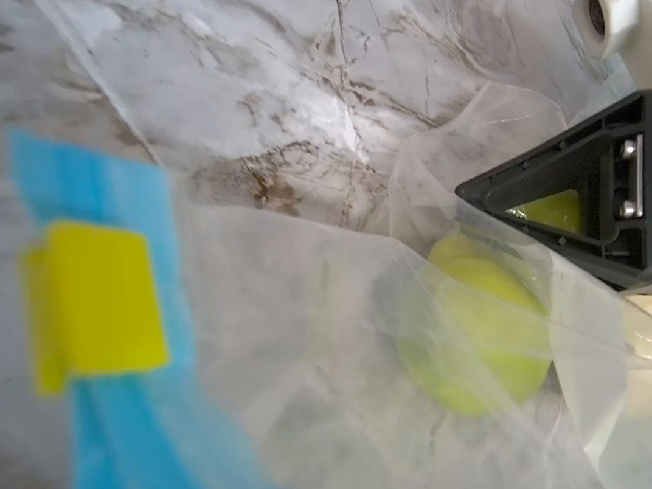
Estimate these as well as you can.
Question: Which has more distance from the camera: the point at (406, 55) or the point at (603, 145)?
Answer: The point at (406, 55).

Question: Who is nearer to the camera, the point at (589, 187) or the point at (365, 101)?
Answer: The point at (589, 187).

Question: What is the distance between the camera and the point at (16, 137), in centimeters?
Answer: 15.9cm.

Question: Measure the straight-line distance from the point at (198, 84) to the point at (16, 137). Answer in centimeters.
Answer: 6.3cm.

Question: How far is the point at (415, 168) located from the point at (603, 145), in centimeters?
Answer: 10.2cm.

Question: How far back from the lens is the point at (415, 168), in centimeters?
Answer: 23.3cm.

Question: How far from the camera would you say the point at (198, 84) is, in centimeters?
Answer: 19.0cm.

